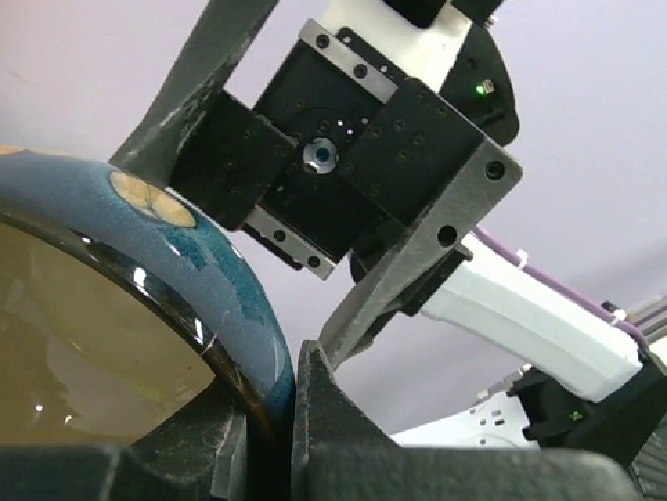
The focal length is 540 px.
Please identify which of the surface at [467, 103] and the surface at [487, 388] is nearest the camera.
the surface at [467, 103]
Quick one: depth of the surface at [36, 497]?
around 1.2 inches
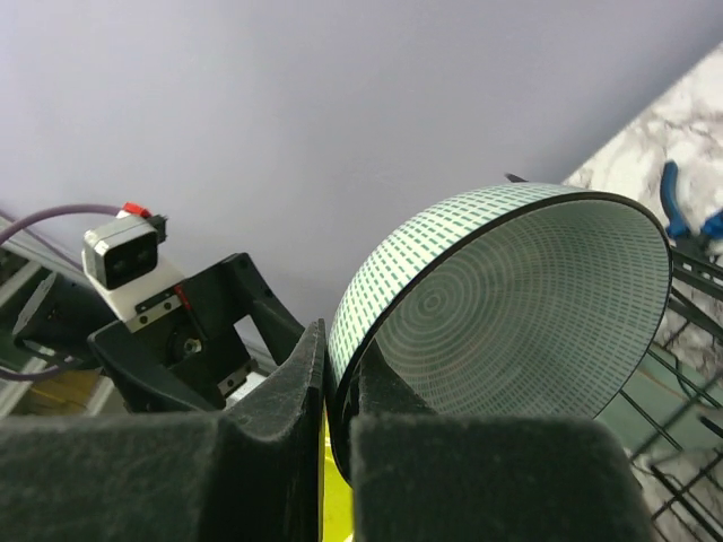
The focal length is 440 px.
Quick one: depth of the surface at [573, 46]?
around 23.0 inches
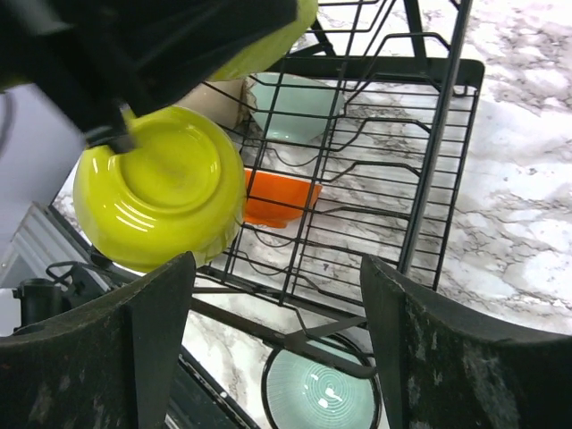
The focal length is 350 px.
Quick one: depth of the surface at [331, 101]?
around 14.9 inches
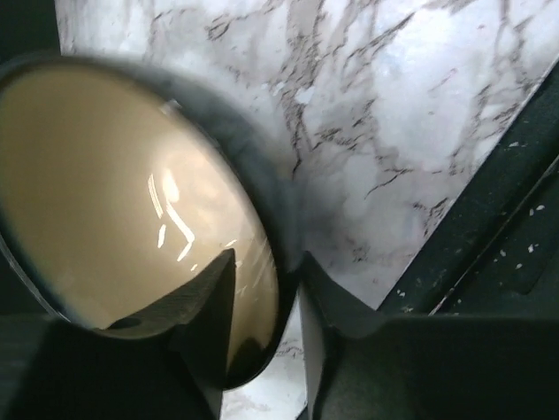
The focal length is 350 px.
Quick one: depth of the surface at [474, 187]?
around 5.0 inches
